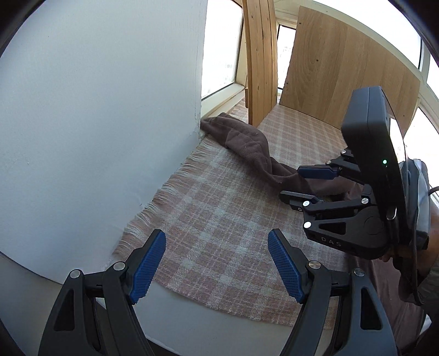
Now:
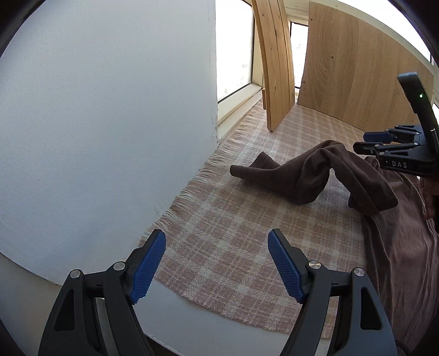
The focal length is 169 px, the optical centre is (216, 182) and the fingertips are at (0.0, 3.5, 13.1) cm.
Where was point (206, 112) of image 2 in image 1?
[190, 109]
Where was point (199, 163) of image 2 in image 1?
[181, 158]
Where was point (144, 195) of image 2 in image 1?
[128, 187]
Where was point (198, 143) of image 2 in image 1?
[180, 138]
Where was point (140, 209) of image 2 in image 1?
[123, 201]
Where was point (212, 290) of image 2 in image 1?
[195, 281]
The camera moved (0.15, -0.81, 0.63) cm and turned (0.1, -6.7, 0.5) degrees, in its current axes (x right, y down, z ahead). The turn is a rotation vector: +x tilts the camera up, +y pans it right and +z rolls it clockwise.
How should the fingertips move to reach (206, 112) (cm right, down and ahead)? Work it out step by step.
Match in image 1: (190, 109)
Lens distortion: small
Without the rotation = (190, 109) rotated by (-0.1, 6.7, -0.5) degrees = (209, 110)
Shift in x = 209 − 206 = 3 px, too small to triangulate
Depth ≈ 23.0 cm
Right of the camera ≈ -1.4 cm
Down from the camera ≈ -10.2 cm
From the fingertips = (right, down, depth) − fingertips = (-1.4, -10.2, 23.0) − (0.0, 3.5, 13.1) = (-1.4, -13.7, 9.9) cm
Is that point where the fingertips would close? no
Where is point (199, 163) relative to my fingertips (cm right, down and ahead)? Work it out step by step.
Match in image 1: (181, 158)
Lens distortion: small
Without the rotation = (181, 158) rotated by (-0.1, 6.7, -0.5) degrees = (201, 159)
Shift in y = 159 − 163 = -4 px, too small to triangulate
Depth ≈ 26.1 cm
Right of the camera ≈ -2.7 cm
Down from the camera ≈ -3.1 cm
From the fingertips = (right, down, depth) − fingertips = (-2.7, -3.1, 26.1) − (0.0, 3.5, 13.1) = (-2.7, -6.6, 13.0) cm
Is that point where the fingertips would close? no
